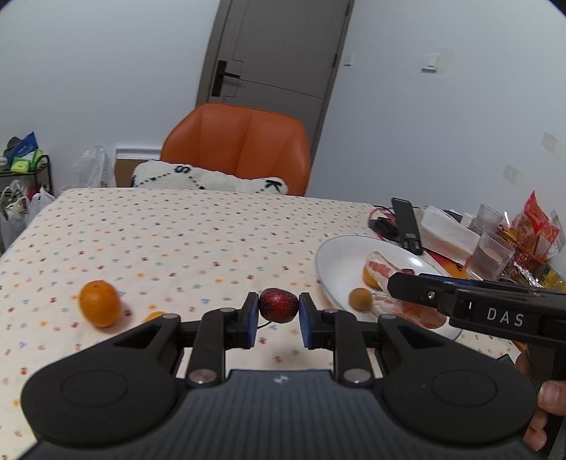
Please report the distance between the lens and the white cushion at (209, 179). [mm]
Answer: about 724 millimetres
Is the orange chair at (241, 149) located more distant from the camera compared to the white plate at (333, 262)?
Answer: yep
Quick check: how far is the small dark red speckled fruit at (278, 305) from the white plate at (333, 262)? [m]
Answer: about 0.19 metres
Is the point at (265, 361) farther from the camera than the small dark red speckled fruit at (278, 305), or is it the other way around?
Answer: the point at (265, 361)
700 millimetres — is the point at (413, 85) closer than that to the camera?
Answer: nope
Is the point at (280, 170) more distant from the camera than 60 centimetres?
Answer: yep
